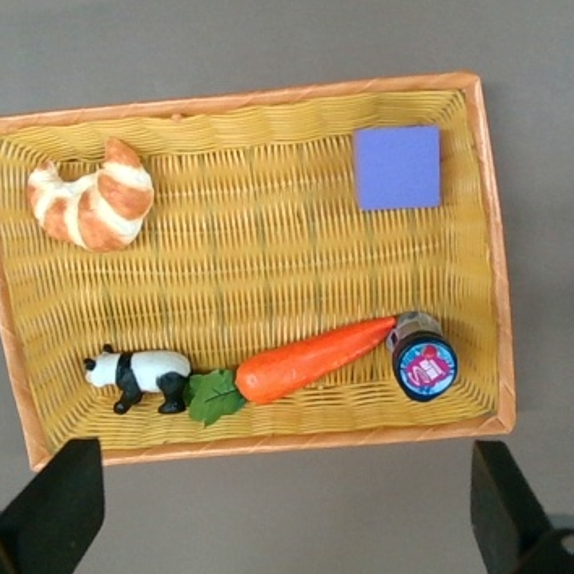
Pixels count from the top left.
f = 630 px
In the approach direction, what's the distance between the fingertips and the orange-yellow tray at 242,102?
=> 0.319 m
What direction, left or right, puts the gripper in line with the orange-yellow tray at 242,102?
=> Left
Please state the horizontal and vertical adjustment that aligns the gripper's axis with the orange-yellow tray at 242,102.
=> Left: 0.053 m, up: 0.138 m
